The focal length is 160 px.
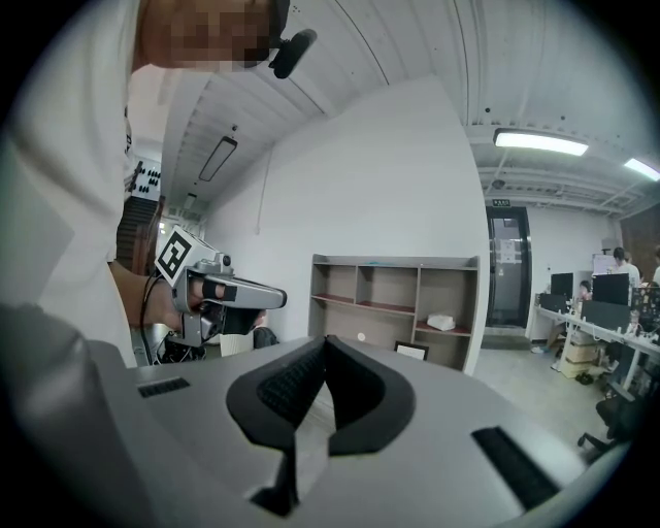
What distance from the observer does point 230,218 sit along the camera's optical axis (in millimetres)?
2258

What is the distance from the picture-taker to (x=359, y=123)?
3.357 feet

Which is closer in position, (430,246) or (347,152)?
(430,246)

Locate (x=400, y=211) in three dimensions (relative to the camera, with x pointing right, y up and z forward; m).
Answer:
(0.394, 0.286, 0.825)

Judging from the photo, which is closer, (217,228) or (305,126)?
(305,126)

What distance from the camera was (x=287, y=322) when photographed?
50.14 inches

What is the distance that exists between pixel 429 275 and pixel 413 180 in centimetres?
55.0

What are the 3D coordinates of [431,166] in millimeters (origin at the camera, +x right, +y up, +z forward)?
(579, 554, 728)

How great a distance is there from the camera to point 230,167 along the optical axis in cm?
220.8

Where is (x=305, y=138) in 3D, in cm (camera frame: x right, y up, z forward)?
(-27.3, 129.9, 137.7)

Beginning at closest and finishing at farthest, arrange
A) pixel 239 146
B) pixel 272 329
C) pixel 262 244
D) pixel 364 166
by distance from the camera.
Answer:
pixel 364 166 < pixel 272 329 < pixel 262 244 < pixel 239 146

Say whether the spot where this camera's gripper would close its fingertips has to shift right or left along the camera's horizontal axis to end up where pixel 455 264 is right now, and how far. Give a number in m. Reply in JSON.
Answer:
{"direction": "right", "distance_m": 0.606}

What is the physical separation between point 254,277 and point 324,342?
1752 millimetres

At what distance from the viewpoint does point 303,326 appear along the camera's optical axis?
1163 millimetres

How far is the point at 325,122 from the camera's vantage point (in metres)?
1.244

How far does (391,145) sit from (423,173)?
1.056 feet

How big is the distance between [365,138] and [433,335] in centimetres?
137.3

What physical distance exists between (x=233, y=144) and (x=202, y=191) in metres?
2.531

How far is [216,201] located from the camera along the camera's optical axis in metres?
3.036

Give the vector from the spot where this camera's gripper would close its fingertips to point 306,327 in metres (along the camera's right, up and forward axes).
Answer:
(-0.185, -0.454, 1.035)

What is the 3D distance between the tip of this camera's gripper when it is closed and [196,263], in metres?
0.197

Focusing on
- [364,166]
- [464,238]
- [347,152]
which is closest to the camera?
[464,238]

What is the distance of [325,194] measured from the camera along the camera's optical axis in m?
1.150

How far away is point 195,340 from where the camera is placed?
0.516ft

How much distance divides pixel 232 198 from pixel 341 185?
226.7cm

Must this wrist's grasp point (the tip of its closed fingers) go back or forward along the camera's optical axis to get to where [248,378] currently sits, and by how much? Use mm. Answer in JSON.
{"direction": "back", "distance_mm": 57}

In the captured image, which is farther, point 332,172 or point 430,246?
point 332,172
